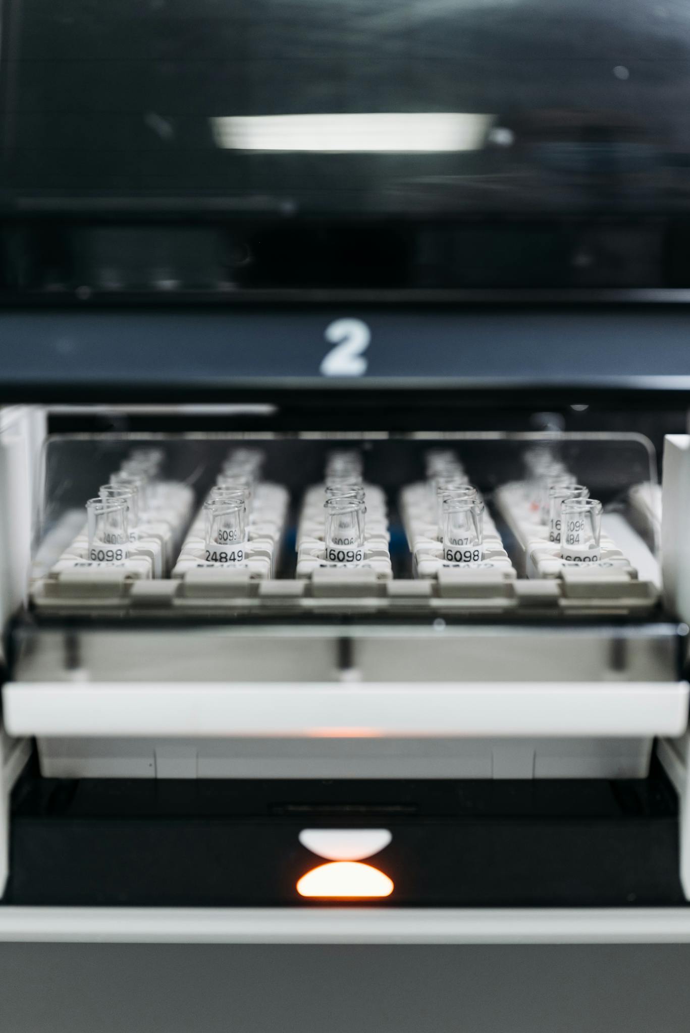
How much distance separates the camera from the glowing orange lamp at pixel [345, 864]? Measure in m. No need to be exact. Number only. 0.43
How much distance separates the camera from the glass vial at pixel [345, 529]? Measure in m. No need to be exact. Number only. 0.47
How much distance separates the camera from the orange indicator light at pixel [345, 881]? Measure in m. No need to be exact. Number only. 0.43
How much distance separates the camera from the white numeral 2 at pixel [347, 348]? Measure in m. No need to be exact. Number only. 0.41
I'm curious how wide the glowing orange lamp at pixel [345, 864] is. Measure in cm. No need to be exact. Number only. 3
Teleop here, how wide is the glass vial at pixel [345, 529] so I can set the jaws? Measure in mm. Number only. 13
